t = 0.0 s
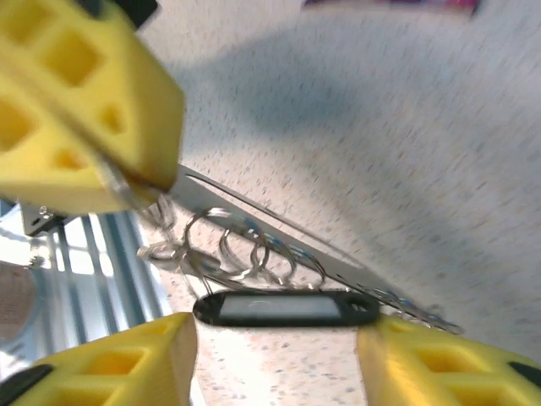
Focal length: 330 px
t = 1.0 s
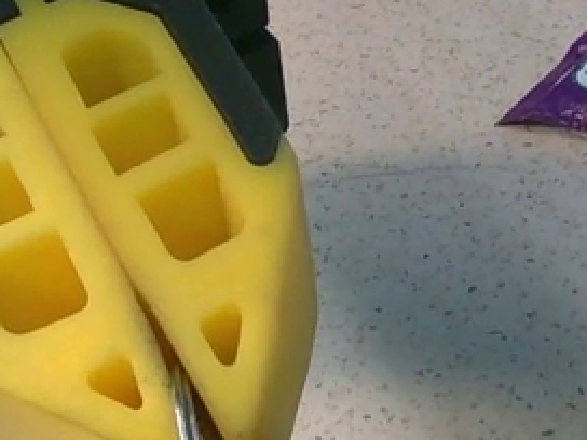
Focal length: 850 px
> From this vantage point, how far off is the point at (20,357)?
about 3.5 inches
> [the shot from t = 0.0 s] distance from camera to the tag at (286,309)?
about 3.0 inches
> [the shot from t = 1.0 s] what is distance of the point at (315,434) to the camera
about 12.6 inches
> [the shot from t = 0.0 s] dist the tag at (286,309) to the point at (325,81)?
about 10.3 inches
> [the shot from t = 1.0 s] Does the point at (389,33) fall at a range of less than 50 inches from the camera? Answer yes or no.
yes
